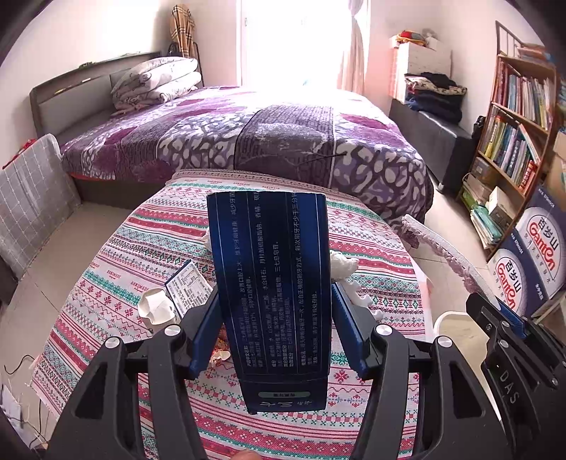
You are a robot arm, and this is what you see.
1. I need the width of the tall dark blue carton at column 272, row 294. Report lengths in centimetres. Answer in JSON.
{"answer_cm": 5.5}
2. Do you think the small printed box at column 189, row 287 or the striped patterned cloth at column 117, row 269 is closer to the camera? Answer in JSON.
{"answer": "small printed box"}
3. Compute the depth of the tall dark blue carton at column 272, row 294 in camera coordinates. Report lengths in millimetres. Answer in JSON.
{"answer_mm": 100}
